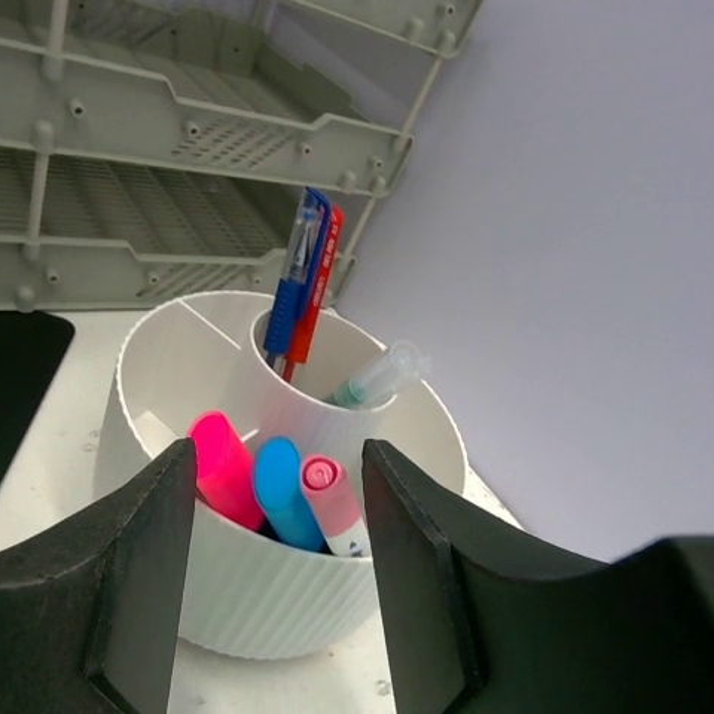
From the camera, how far is the pink-ended marker @ (223, 460)? Answer in a sentence. Answer: The camera sees the pink-ended marker @ (223, 460) at a depth of 174 mm.
How far must I translate sideways so my jaws align with the red pen? Answer in a sentence. Answer: Taken left-right from the claw, the red pen is located 11 mm to the right.
What is the distance between the camera and the organizer @ (264, 598)? Answer in a sentence. Answer: Measured from the camera, the organizer @ (264, 598) is 191 mm away.
Operator question: is the pink-ended marker @ (223, 460) to the gripper's left in this view? Answer: yes
How far must I translate sideways so my jaws align with the organizer @ (264, 598)? Answer in a sentence. Answer: The lateral move that lines the hand up with the organizer @ (264, 598) is 5 mm to the left.
